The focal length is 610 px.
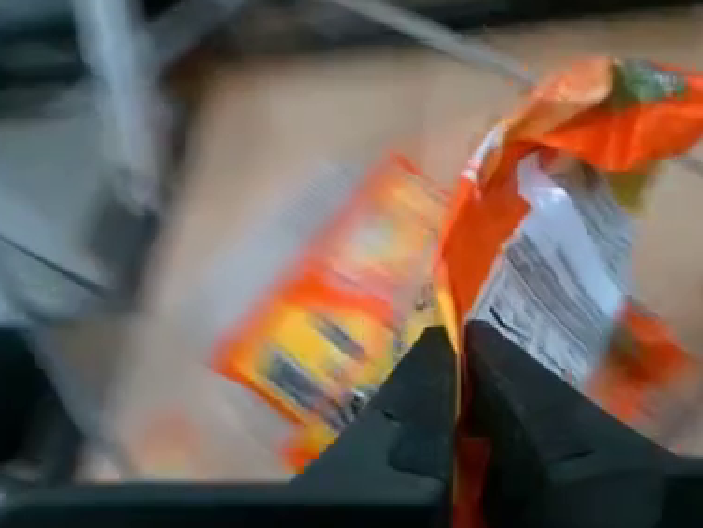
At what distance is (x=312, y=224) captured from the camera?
0.308 m

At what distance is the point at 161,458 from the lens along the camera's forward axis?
27.1 centimetres

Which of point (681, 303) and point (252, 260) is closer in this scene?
point (681, 303)

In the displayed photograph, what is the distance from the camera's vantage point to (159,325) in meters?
0.309

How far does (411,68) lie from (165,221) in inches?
6.42

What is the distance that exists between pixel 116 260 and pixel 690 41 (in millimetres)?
322

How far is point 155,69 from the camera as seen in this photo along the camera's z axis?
33.6cm

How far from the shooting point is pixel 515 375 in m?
0.083

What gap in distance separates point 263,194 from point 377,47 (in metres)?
0.117

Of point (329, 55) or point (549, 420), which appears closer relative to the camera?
point (549, 420)

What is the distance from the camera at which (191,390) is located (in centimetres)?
28.5

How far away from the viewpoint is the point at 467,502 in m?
0.087

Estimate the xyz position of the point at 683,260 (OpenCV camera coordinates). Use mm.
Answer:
(136, -2, 240)

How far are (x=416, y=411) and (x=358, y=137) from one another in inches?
10.71

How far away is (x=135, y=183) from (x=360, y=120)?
13.0 cm

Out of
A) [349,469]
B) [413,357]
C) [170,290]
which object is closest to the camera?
[349,469]

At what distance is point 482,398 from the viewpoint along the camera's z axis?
0.276 ft

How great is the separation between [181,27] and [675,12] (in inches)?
10.60

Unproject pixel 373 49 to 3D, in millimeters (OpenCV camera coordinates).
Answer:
(14, -129, 364)

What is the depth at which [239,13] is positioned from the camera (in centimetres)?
38.6

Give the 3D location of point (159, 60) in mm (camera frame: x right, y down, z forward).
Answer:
(-104, -111, 337)

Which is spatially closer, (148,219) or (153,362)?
(153,362)

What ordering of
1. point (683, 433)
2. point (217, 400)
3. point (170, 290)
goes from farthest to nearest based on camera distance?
point (170, 290) → point (217, 400) → point (683, 433)
